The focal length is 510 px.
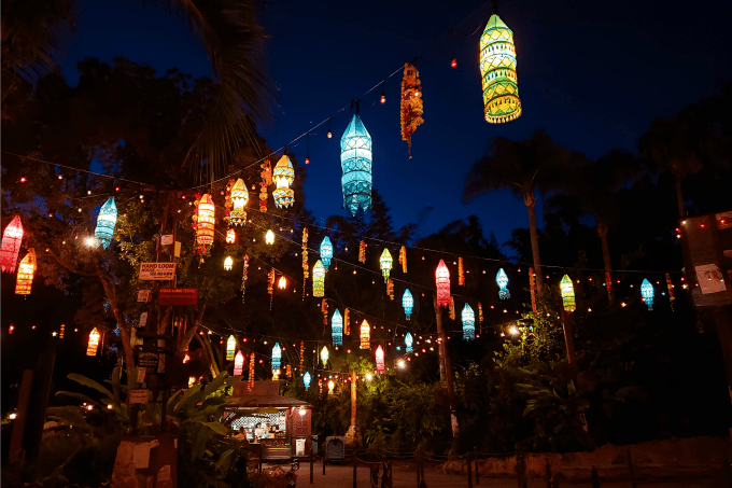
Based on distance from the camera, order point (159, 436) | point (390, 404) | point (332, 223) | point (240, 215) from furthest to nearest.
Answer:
point (332, 223), point (390, 404), point (240, 215), point (159, 436)

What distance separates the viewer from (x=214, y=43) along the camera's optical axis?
4238 mm

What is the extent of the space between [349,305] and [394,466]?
1142 cm

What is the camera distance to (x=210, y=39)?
167 inches

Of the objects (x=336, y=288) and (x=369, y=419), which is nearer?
(x=369, y=419)

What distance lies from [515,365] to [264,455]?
9756mm

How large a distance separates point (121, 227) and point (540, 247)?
22288 mm

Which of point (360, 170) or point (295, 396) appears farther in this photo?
point (295, 396)

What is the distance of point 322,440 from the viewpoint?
96.1 ft

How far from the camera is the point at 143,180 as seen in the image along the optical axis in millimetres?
19234

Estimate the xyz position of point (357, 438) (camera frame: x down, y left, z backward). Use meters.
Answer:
(9.63, 0.40, -24.98)

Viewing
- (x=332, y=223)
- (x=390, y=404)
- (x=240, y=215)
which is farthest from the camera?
(x=332, y=223)

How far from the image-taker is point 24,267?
14320 mm

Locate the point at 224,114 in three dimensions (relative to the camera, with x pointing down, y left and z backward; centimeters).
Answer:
(-112, 123, -438)

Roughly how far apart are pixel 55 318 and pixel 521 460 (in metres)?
26.6

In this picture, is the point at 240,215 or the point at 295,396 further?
the point at 295,396

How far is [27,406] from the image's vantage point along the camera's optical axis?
9.93ft

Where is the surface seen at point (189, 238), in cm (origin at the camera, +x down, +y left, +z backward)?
(-20, 657, -1888)

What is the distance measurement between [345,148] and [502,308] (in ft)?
67.3

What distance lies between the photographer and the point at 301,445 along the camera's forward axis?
2181cm

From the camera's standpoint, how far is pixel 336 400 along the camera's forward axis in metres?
29.1

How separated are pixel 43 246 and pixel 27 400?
58.5 feet

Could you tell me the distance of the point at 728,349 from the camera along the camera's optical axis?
8539mm
